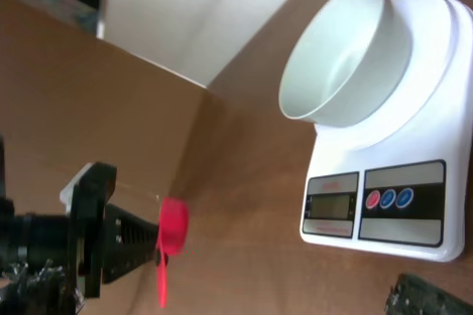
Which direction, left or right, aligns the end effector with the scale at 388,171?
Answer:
Right
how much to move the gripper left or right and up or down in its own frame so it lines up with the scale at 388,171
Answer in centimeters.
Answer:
Right: 11.2 cm, down: 3.3 cm
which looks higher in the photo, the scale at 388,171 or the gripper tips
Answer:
The scale at 388,171
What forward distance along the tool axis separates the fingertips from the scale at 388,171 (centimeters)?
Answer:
About 14.9 cm
